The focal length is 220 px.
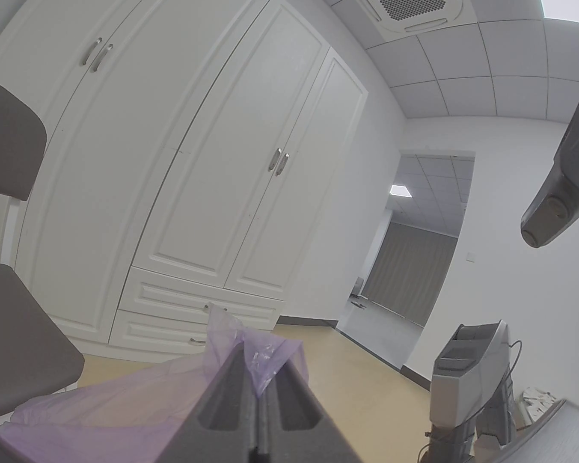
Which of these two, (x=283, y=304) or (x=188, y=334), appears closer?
(x=188, y=334)

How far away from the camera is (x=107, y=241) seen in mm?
583

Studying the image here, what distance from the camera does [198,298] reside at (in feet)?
2.773

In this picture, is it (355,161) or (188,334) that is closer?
(188,334)

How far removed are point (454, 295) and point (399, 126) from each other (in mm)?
2076

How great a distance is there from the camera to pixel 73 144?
0.450 metres

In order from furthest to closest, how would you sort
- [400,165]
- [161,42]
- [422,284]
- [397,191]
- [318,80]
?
[422,284]
[397,191]
[400,165]
[318,80]
[161,42]

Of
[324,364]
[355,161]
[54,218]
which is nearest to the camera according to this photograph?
[54,218]

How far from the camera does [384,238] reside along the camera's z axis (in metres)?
6.701

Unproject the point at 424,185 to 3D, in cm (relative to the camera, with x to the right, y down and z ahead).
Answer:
(282.4, -92.8, 427.0)

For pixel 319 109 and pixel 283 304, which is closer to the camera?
pixel 319 109

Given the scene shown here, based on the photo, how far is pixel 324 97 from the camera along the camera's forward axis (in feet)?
3.344

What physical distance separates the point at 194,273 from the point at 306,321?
1765 millimetres

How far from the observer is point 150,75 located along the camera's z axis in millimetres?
540

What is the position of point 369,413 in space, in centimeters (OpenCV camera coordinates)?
(52.4, 109.0, 108.8)

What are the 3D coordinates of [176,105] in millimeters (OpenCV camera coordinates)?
(-372, -431, 625)

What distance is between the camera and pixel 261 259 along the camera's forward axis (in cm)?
101.3

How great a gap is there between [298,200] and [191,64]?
73.7cm

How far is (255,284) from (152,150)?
2.364ft

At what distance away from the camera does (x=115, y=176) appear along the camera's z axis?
0.560m

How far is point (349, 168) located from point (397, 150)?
1.089 metres

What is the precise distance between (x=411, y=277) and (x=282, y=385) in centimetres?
663.9

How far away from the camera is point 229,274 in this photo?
92.5 centimetres
